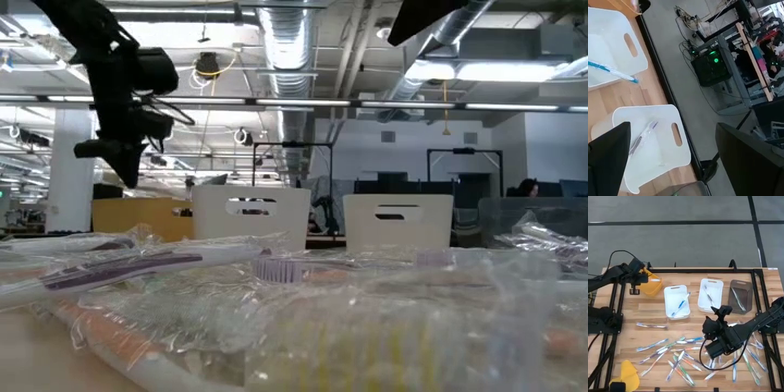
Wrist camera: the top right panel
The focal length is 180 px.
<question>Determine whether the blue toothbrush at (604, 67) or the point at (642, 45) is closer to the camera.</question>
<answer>blue toothbrush at (604, 67)</answer>
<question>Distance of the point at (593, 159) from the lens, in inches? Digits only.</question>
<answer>2.3</answer>
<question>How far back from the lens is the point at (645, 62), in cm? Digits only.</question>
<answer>38.7</answer>
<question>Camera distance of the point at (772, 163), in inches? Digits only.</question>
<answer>2.6</answer>
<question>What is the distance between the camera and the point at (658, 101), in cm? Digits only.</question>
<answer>51.5</answer>
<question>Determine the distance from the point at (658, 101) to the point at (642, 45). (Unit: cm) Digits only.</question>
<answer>18.4</answer>
